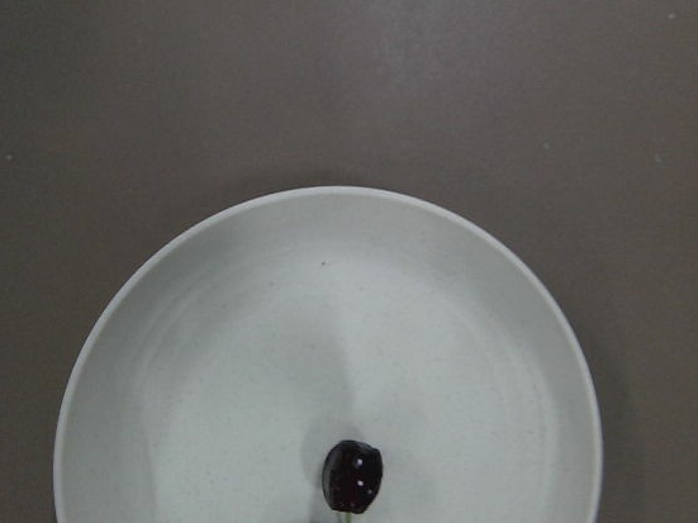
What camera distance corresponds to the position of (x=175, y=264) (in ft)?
0.718

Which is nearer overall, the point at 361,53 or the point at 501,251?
the point at 501,251

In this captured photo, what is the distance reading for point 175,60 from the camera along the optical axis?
0.249m

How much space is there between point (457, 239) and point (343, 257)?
47mm

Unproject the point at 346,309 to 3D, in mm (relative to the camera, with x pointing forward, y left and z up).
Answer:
(242, 1, -20)

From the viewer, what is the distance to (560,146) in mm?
264

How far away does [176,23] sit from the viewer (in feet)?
0.821

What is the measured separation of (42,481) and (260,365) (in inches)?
3.76

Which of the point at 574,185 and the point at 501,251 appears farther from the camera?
the point at 574,185

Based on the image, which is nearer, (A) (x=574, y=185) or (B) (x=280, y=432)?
(B) (x=280, y=432)

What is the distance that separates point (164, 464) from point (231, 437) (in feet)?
0.089

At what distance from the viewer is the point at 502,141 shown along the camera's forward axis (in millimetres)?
261

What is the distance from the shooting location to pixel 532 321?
0.232 metres

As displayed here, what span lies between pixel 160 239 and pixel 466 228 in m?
0.124

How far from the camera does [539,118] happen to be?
0.264 m

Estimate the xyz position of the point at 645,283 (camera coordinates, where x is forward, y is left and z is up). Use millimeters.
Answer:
(262, -132, -10)

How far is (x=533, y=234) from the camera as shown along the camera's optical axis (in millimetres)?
258

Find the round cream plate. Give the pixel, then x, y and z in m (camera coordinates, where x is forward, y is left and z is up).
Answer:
[253,346], at (0.237, 0.039, -0.034)
